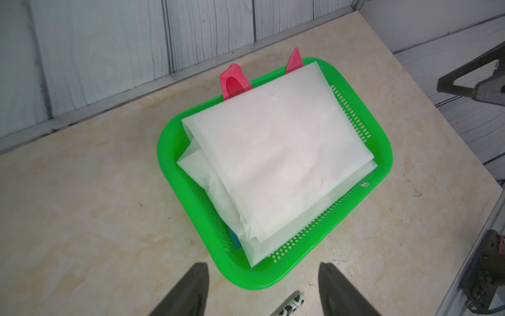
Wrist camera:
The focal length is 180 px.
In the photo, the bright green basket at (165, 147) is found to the left of the gripper.
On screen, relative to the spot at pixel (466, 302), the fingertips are higher.
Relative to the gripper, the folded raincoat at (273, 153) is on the right.
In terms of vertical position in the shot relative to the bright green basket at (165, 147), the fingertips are further down.
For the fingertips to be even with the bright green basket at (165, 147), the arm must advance 7 inches.
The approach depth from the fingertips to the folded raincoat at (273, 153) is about 7 inches.
